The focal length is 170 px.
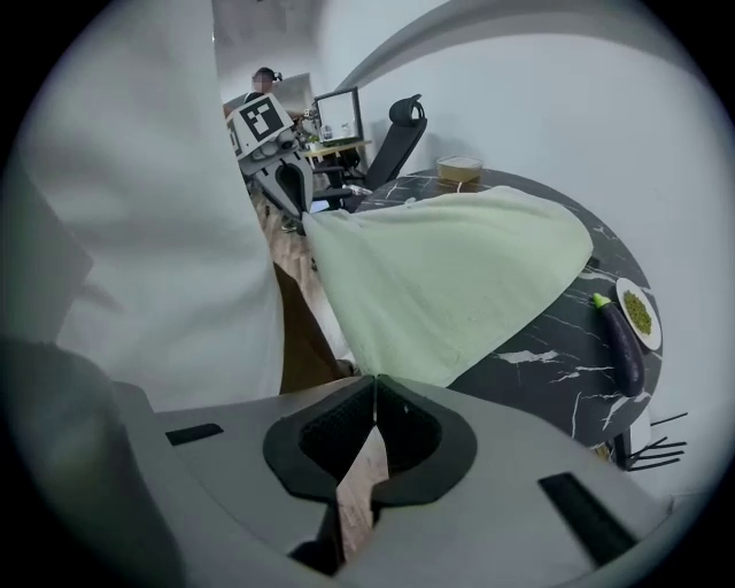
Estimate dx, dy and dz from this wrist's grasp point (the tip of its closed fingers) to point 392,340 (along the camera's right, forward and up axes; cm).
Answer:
(2.3, 4.3, 1.0)

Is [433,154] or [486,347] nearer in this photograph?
[486,347]

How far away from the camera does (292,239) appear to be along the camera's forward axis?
5.697 ft

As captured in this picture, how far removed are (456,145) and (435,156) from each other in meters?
0.196

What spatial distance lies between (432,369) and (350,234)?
0.220 meters

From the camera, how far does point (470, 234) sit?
23.8 centimetres

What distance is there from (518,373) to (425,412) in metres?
0.153

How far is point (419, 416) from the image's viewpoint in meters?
0.066

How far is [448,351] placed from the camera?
149mm

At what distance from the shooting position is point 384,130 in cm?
146.1

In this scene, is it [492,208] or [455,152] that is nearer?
[492,208]

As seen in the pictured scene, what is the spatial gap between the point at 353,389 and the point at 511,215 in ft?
1.247

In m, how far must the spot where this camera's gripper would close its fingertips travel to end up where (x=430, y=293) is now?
0.116

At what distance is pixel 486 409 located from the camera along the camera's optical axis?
5.7 centimetres

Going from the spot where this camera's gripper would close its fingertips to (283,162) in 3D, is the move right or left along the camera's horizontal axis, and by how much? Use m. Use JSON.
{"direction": "left", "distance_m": 0.139}

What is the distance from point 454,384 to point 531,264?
189 millimetres

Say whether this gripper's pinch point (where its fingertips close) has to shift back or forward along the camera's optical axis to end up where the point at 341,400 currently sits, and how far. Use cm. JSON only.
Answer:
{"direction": "back", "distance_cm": 3.3}

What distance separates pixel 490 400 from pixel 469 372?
0.115 ft

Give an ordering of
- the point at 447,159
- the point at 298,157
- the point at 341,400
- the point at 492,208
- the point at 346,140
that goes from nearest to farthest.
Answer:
the point at 341,400, the point at 298,157, the point at 492,208, the point at 447,159, the point at 346,140

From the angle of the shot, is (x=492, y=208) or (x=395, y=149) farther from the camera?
(x=395, y=149)

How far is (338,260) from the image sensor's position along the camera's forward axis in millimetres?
216

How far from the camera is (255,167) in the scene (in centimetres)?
19.3

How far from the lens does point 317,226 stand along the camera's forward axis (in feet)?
0.857

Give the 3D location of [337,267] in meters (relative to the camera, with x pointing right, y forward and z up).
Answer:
(-0.044, 0.206, 0.030)

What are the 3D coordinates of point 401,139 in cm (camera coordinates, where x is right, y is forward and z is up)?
(15.0, 75.4, 82.4)

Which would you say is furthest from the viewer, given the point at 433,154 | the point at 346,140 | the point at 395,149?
the point at 346,140

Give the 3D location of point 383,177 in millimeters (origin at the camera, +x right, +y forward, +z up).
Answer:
(52, 857, 633)
